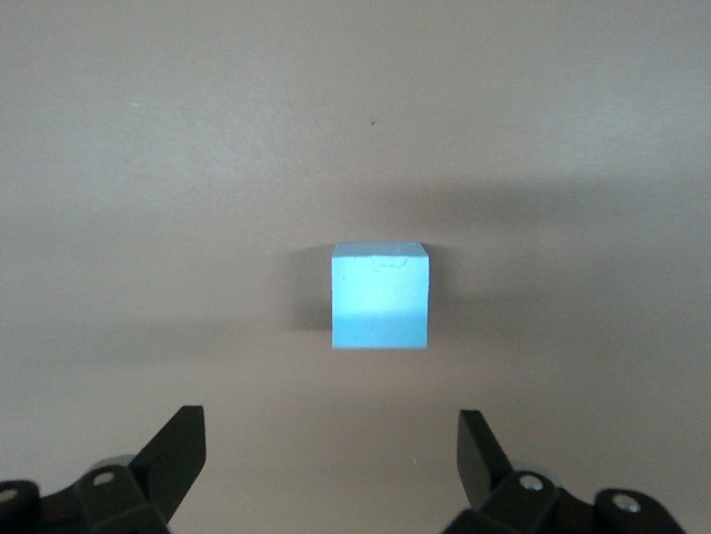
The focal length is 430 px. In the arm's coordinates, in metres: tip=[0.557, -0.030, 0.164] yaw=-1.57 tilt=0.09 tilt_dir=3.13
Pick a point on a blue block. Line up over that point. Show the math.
Blue block: at (380, 296)
Going straight down, the gripper lands at: (342, 343)
Gap right in the image ~ 0.024 m
Gap up in the image ~ 0.029 m
Image right, in the arm's axes = (cos(yaw), sin(yaw)) = (cos(-1.57), sin(-1.57)) = (0.001, -1.000)
Image up, in the arm's axes = (-sin(yaw), cos(yaw)) = (1.000, 0.001)
Move = gap right * image right + gap up * image up = 0.024 * (0.001, -1.000) + 0.029 * (1.000, 0.001) = (0.029, -0.024) m
Goal = tip + move = (0.557, -0.030) + (0.029, -0.024) = (0.586, -0.054) m
Length of the move = sqrt(0.029**2 + (-0.024)**2) = 0.038 m
Lined up already (within 0.02 m)? 0.038 >= 0.02, so no
